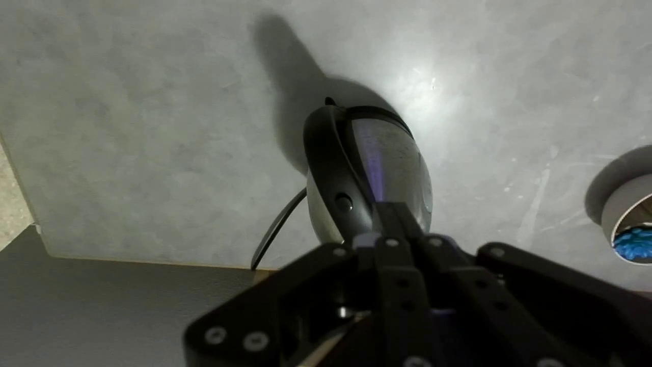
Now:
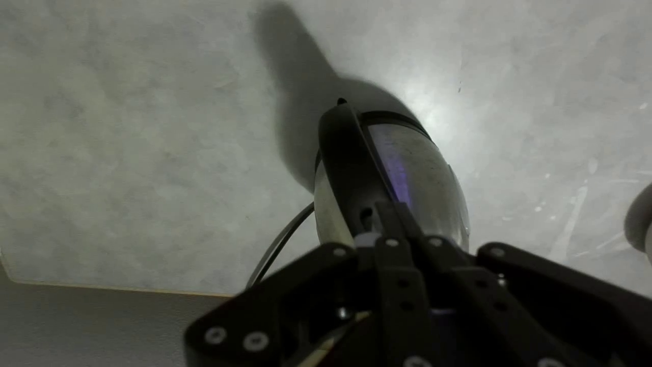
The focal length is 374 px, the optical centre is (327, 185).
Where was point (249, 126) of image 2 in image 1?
[251, 120]
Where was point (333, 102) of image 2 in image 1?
[322, 101]
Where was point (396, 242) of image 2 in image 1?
on the gripper
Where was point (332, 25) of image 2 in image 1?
[320, 33]
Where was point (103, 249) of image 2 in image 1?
[128, 227]
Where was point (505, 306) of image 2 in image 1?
on the gripper
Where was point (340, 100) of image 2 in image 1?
[327, 99]
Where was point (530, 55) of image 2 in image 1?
[493, 56]
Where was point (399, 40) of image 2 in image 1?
[378, 45]
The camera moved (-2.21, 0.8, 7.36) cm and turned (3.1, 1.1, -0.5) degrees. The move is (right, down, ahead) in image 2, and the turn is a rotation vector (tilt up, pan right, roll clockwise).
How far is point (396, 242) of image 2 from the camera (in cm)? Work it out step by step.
Match in image 1: it moves with the camera, so can't triangulate
Depth by eye ≈ 12.7 cm
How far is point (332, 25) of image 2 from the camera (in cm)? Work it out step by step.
Match in image 1: (320, 33)
Lens distortion: small
Corrected for the turn = (320, 33) rotated by (-3.1, -1.1, 0.5) degrees = (314, 56)
Disparity in y = 56 - 25 = 31 px
Pixels from centre = 56 - 185 = -129 px
Depth = (focal length × move down - pixels from centre × move ahead) / disparity = (374 × 0.8 - (-129) × 7.36) / 31 = (299.2 - (-949.44)) / 31 = 1248.64 / 31 = 40.3 cm
